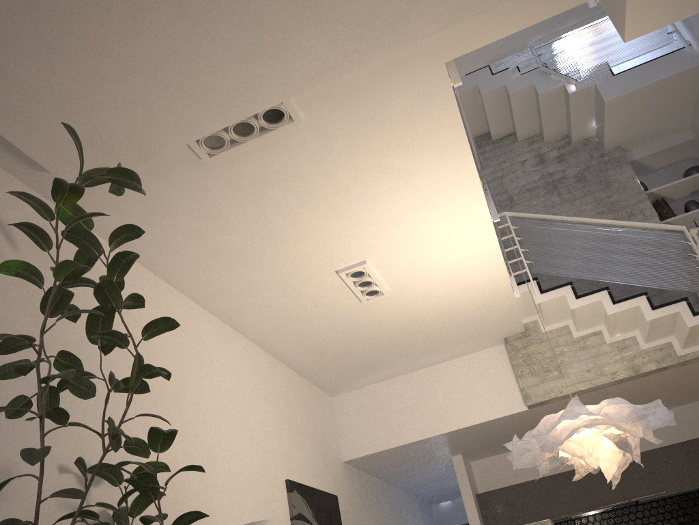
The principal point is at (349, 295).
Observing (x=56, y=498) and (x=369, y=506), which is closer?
(x=56, y=498)

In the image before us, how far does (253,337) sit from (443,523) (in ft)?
22.5

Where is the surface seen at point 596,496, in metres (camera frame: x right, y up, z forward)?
(3.06, -2.48, 7.47)

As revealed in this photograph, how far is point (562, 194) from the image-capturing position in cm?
741

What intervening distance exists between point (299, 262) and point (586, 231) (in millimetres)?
3137

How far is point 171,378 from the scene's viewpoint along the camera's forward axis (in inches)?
171

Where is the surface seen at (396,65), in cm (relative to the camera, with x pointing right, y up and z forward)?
(25, 125, 329)

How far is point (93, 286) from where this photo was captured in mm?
3033

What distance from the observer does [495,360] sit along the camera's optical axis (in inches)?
277

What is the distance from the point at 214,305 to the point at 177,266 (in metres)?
0.68

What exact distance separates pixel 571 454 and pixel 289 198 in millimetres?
2462

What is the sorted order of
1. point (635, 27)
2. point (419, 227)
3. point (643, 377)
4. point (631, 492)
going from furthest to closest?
point (631, 492) > point (643, 377) > point (419, 227) > point (635, 27)

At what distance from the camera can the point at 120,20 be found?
8.70 ft

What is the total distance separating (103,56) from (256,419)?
11.3ft

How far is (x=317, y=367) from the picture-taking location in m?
6.70

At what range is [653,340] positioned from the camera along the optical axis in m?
6.30

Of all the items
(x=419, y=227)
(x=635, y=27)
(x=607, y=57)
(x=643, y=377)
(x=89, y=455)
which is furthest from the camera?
(x=607, y=57)

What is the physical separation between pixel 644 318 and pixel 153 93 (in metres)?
5.02

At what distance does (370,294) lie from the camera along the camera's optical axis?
5.43 m

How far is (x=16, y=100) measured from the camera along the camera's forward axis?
2.90 m

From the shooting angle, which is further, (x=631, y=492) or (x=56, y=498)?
(x=631, y=492)

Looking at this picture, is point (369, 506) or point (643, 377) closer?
point (643, 377)

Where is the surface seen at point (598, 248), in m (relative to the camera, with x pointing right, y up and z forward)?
(2.49, 0.47, 6.03)
